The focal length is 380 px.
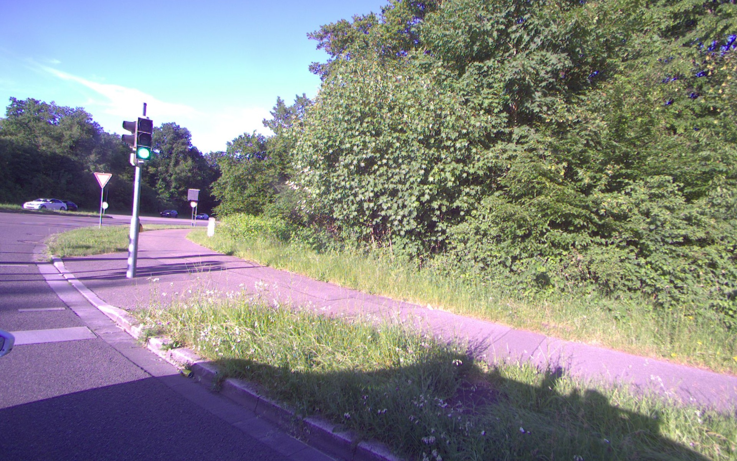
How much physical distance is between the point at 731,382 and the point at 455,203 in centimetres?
607

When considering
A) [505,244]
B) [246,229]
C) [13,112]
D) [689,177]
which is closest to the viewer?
[689,177]

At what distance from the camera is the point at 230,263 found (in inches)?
437

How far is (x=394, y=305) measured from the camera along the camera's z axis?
7.44 m

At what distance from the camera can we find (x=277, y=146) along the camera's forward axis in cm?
2960

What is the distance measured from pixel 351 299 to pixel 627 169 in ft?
19.6

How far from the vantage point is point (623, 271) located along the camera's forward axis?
699 cm

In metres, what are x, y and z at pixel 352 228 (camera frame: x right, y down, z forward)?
(-0.58, -0.38, 12.36)

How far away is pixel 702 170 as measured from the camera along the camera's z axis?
6.91 m

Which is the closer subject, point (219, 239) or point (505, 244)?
point (505, 244)

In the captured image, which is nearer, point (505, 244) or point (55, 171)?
point (505, 244)

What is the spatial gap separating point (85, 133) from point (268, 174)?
55.0 m

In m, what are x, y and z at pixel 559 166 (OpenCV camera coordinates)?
(3.66, -1.37, 7.31)

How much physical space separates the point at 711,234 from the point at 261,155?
27422 millimetres

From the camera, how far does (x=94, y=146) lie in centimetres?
6639

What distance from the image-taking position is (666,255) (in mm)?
6774

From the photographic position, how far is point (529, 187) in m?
8.08

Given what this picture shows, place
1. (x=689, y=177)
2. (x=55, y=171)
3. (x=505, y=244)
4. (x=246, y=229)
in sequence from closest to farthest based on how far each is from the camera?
(x=689, y=177) → (x=505, y=244) → (x=246, y=229) → (x=55, y=171)

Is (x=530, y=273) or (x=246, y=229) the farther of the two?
(x=246, y=229)

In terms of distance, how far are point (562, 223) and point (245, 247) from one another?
1099 cm

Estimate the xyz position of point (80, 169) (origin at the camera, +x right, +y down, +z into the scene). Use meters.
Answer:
(-49.71, -11.77, 65.03)

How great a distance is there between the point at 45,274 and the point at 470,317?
846 centimetres

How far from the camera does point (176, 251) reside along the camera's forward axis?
13371mm
